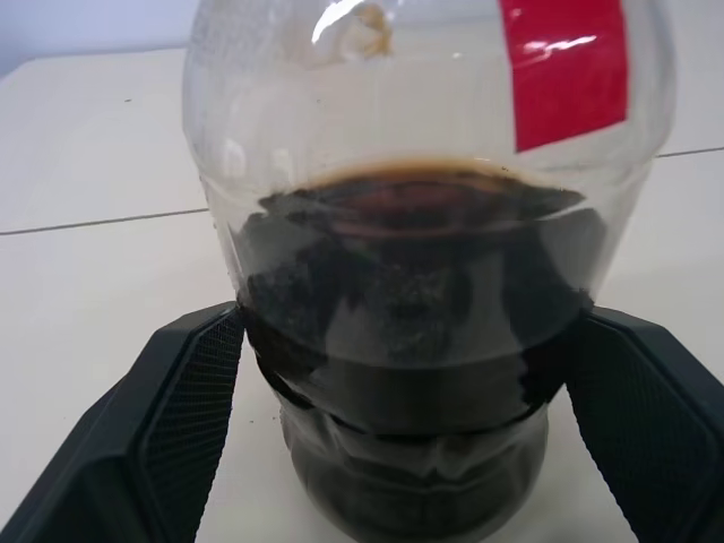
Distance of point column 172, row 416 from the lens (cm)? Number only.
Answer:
6
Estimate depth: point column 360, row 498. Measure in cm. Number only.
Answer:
9
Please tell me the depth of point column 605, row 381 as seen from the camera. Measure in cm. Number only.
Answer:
8
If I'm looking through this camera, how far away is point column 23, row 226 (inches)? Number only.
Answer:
9
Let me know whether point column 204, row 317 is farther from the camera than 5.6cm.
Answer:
yep
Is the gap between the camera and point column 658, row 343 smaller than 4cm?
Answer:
nope
